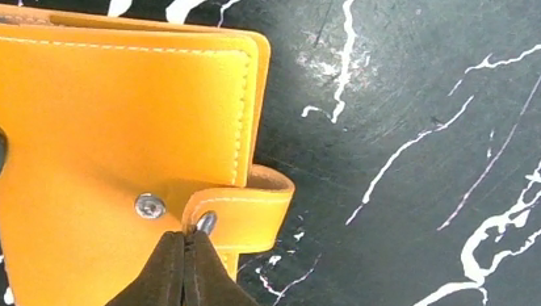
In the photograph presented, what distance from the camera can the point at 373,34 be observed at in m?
0.154

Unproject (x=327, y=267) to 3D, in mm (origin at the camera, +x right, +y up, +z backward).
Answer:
(19, -39, -199)

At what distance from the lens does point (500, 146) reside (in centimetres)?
17.5

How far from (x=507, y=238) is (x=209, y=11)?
12.2 cm

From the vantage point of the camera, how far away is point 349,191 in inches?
7.16

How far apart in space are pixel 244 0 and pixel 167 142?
0.041m

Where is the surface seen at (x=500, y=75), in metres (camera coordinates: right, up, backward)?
(0.061, 0.021, -0.163)

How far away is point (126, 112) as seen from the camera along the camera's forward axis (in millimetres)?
142

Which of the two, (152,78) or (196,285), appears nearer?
(196,285)

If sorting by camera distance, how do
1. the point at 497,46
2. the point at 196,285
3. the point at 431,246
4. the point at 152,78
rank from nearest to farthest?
the point at 196,285 < the point at 152,78 < the point at 497,46 < the point at 431,246

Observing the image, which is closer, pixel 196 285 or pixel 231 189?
pixel 196 285

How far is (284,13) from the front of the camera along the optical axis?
0.149 m

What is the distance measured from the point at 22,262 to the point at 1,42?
0.241 feet

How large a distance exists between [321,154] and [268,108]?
0.073 ft

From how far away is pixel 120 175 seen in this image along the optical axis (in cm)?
15.2

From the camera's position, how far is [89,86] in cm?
13.7

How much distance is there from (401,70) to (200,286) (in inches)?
3.47

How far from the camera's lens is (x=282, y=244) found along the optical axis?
0.632ft

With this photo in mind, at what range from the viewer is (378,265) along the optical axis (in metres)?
0.200

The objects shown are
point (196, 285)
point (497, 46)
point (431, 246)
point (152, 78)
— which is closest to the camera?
point (196, 285)

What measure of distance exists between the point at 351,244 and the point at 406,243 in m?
0.018

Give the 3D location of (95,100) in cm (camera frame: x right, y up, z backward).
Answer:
(-4.5, 1.3, -14.0)

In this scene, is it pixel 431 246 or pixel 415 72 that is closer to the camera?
pixel 415 72
